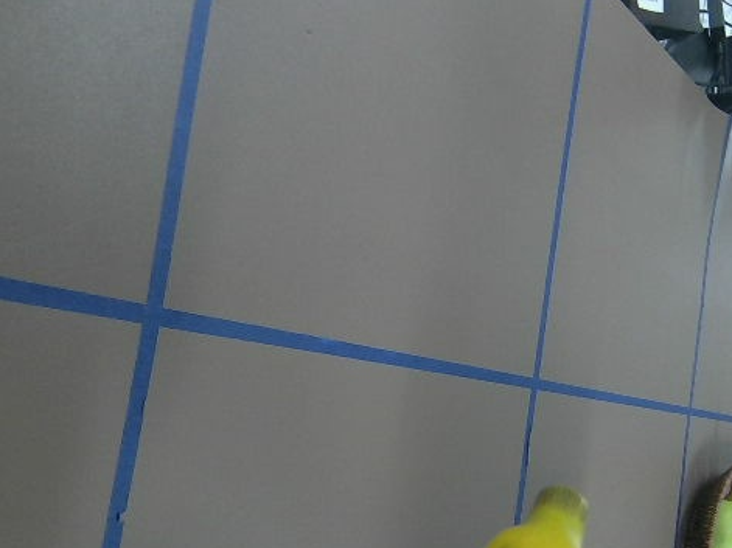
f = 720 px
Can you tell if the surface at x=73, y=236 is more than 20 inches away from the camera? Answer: No.
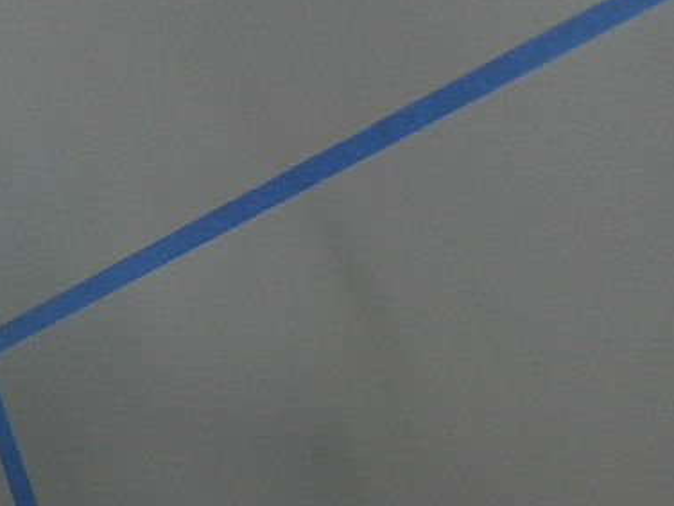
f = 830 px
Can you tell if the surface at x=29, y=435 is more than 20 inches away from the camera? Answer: No.
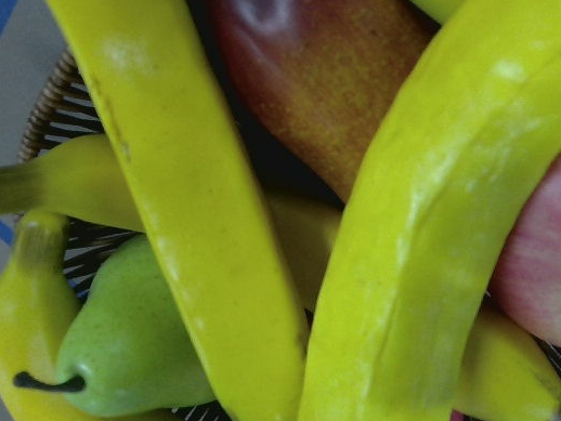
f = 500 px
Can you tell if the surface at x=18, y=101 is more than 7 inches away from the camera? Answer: Yes.
